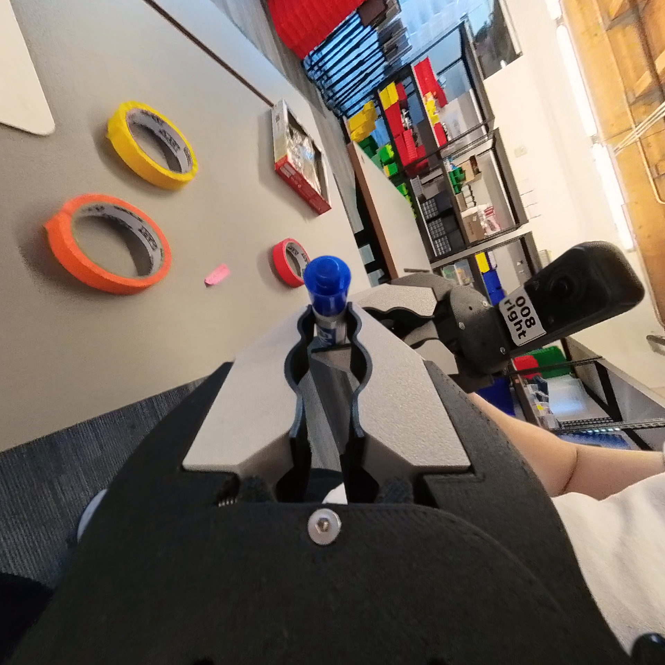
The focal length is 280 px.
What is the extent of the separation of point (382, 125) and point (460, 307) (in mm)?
5201

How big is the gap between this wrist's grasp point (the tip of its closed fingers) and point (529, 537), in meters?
0.120

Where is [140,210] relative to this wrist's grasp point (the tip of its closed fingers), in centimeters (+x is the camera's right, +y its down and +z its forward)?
(-20.8, -11.8, 15.0)

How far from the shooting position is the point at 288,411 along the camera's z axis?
0.077 m

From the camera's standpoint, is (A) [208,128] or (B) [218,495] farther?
(A) [208,128]

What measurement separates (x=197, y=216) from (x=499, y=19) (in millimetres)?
5731

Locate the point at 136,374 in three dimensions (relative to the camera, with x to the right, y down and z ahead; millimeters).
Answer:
(-195, 42, 278)

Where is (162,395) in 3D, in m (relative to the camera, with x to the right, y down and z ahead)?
(-0.614, 0.228, 1.007)

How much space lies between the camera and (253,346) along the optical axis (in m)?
0.103

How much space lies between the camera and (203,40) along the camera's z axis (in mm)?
536

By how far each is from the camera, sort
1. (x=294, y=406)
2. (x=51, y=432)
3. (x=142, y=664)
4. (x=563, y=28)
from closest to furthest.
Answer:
(x=142, y=664) < (x=294, y=406) < (x=51, y=432) < (x=563, y=28)

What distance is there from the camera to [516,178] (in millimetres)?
3952

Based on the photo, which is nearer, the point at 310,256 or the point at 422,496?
the point at 422,496

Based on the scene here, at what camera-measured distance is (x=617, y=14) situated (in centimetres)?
310.8

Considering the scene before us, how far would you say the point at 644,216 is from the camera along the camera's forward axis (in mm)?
3414

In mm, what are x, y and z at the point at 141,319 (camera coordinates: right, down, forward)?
(-203, -14, 296)

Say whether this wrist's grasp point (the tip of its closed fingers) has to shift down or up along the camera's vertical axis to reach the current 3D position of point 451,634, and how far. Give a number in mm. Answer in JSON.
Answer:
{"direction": "down", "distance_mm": 56}

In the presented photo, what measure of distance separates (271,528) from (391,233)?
1.440 meters

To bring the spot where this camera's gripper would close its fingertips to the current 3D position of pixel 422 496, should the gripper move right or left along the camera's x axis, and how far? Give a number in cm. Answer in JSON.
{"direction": "right", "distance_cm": 2.0}

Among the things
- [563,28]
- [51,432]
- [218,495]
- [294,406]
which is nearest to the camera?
[218,495]

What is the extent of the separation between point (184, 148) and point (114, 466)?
914mm

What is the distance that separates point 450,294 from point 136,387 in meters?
0.302

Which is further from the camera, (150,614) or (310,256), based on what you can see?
(310,256)

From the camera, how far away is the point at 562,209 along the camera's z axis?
376.8 centimetres

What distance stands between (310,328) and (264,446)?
0.068m

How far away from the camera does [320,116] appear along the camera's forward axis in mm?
3526

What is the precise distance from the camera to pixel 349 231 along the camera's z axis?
939 mm
